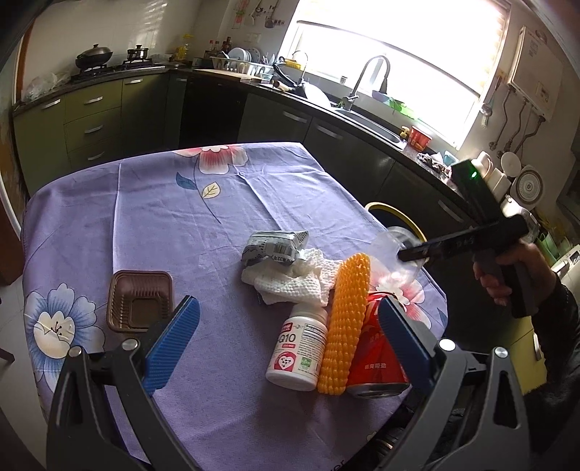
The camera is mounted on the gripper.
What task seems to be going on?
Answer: Clearing rubbish off the table
Which sits in front relative to the camera, the red can at pixel column 377, row 362 or the crumpled wrapper at pixel column 275, row 248? Use a full sentence.
Answer: Of the red can at pixel column 377, row 362 and the crumpled wrapper at pixel column 275, row 248, the lower depth value goes to the red can.
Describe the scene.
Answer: A table with a purple floral cloth stands in a kitchen with dark green and black cabinets. On it are a brown tray-like item, a crumpled silver packet, white crumpled material, a white container with a red label, an orange textured strip and a red can. Dark gripper fingers show at the bottom, and on the right a person's hand holds a black gripper with some clear and white material at its tips.
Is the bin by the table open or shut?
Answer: The bin looks open.
Can you tell me which is farther away, the yellow-rimmed bin at pixel column 394, row 212 or the yellow spiky roll at pixel column 346, row 326? Use a full sentence.
Answer: When the yellow-rimmed bin at pixel column 394, row 212 and the yellow spiky roll at pixel column 346, row 326 are compared by camera distance, the farther is the yellow-rimmed bin.
